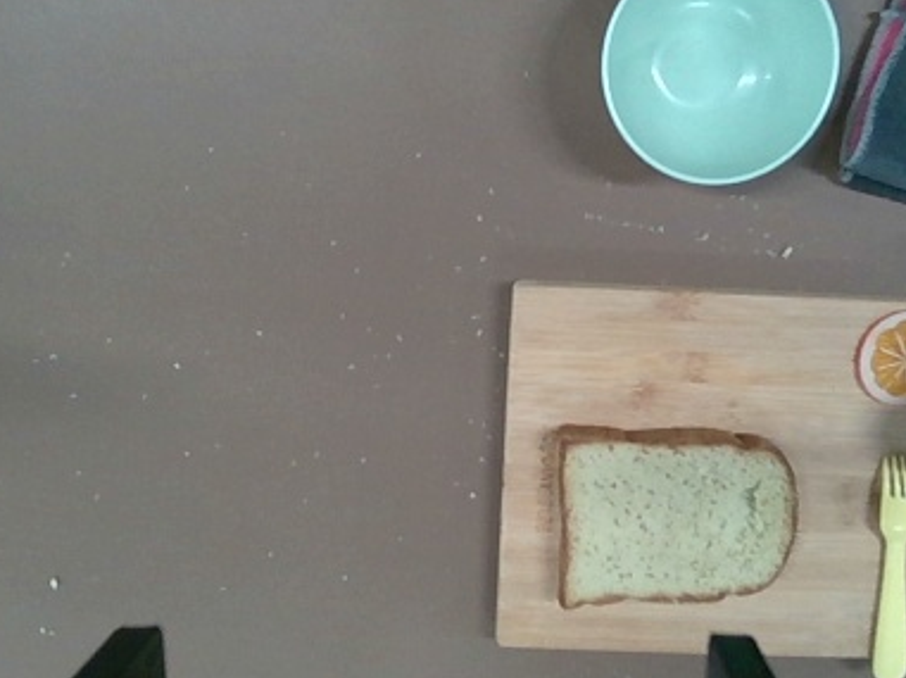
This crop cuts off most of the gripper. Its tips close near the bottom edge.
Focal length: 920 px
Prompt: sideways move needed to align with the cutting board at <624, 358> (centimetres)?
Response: Right: 8.4 cm.

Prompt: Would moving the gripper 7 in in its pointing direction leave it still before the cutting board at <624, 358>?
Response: Yes.

